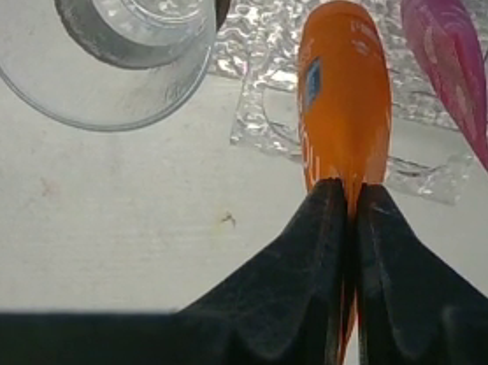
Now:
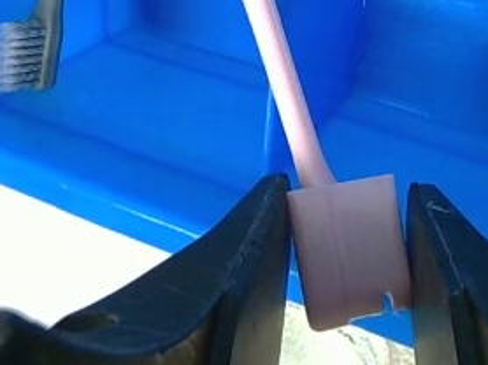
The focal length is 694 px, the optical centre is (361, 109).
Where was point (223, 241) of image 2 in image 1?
on the gripper
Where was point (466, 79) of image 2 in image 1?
out of view
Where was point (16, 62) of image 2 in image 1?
out of view
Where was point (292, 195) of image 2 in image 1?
on the gripper
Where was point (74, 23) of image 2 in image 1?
out of view
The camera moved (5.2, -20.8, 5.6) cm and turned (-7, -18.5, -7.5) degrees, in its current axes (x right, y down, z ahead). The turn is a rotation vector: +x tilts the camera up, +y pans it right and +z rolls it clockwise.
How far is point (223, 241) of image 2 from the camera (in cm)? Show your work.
Match in image 1: it moves with the camera, so can't triangulate
Depth by eye ≈ 10.5 cm
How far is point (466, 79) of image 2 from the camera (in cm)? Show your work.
Match in image 1: out of view, so can't triangulate
Depth by eye ≈ 20.4 cm
